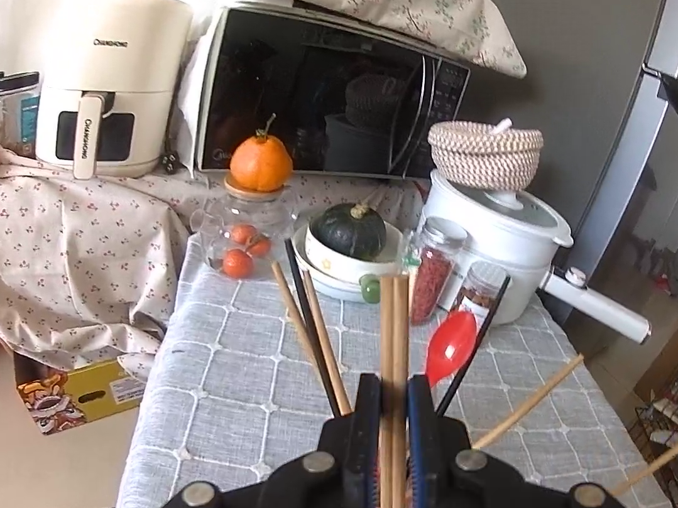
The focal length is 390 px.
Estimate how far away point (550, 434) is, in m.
0.434
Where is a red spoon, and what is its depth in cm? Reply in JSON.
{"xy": [449, 346], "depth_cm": 24.0}
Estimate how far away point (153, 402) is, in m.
0.320
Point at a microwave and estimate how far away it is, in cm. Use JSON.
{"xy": [352, 94], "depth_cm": 55.5}
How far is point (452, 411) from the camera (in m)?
0.430
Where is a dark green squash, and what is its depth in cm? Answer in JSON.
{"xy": [352, 230], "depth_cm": 52.2}
